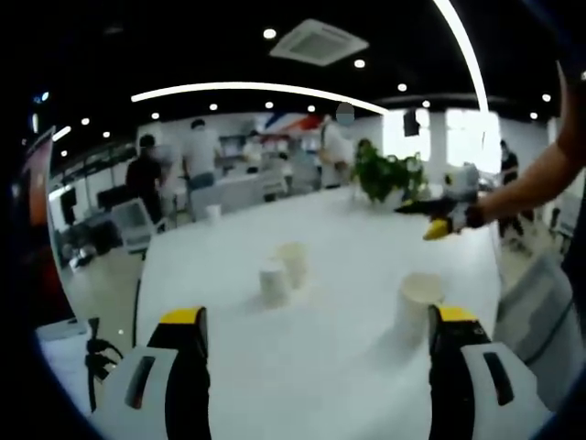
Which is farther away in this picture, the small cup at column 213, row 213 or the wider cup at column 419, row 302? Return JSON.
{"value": "small cup"}
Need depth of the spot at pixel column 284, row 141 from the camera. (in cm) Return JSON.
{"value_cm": 540.5}
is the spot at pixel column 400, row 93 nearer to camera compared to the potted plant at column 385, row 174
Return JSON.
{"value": false}
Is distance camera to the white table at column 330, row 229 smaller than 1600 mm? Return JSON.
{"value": true}
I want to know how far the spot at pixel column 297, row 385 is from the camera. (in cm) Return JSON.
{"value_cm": 20.6}
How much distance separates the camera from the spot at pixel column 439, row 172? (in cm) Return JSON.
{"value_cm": 464.3}
